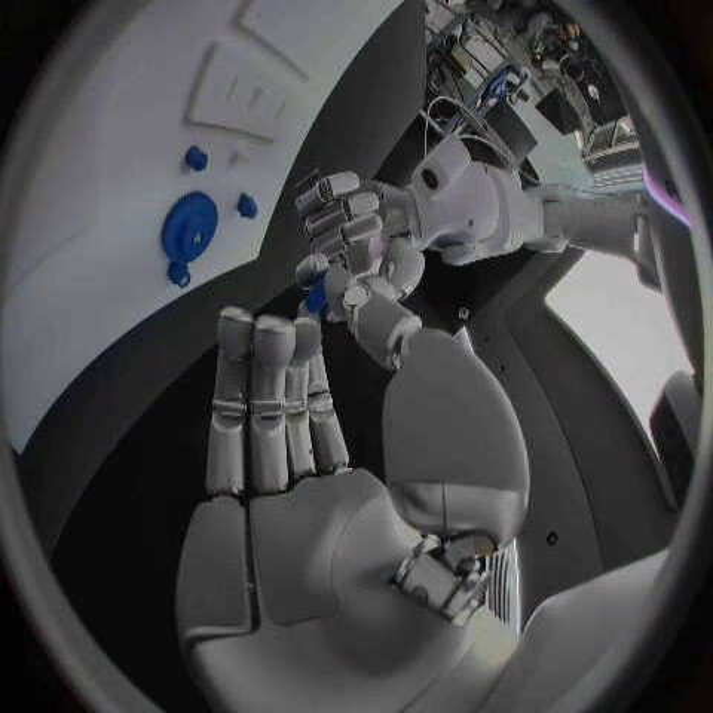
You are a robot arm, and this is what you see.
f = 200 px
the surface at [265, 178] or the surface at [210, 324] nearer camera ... the surface at [265, 178]
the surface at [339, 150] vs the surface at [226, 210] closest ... the surface at [226, 210]
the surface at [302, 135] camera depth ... 18.9 cm
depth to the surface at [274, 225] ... 29.3 cm
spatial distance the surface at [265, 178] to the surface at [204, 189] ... 8.9 cm
